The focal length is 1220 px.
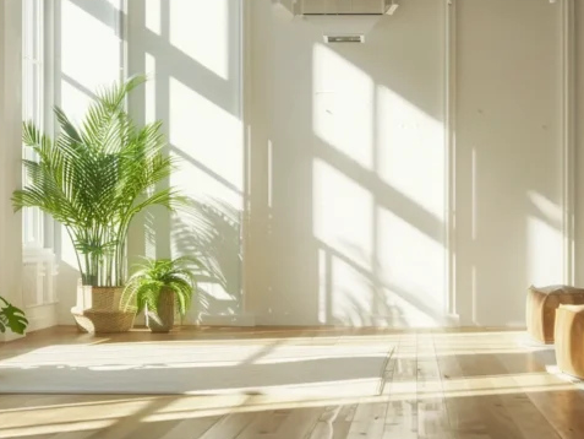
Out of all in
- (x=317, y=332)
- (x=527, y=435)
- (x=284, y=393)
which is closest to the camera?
(x=527, y=435)

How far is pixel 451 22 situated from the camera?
12143mm

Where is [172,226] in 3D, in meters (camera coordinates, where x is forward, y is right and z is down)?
(12.30, -1.20, 0.07)

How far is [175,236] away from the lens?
12.3 meters

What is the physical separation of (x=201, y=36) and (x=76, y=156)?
6.25 ft

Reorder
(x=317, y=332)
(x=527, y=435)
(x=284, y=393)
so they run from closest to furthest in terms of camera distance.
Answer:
1. (x=527, y=435)
2. (x=284, y=393)
3. (x=317, y=332)

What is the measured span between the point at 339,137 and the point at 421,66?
109 cm

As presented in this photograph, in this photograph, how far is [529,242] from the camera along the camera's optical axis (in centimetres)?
1214

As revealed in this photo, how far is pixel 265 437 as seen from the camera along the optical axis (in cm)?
535

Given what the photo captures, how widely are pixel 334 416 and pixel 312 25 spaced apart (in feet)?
22.6

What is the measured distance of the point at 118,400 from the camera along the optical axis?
6664 millimetres

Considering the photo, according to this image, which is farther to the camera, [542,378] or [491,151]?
[491,151]

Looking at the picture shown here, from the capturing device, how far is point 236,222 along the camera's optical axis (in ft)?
40.2

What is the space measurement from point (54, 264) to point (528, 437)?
7.70 meters

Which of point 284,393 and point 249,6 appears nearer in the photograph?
point 284,393

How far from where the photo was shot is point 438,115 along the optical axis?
40.0 ft

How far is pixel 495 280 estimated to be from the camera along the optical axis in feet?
39.9

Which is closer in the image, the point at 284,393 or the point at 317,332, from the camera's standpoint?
the point at 284,393

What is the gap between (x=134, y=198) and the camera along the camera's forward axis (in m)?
11.5

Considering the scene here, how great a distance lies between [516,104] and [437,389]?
5718 mm

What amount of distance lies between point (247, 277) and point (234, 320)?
1.48 feet

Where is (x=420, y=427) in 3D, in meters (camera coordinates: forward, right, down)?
(5.61, 0.59, 0.96)

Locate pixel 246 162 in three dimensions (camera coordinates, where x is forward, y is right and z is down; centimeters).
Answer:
(1222, -45, -57)
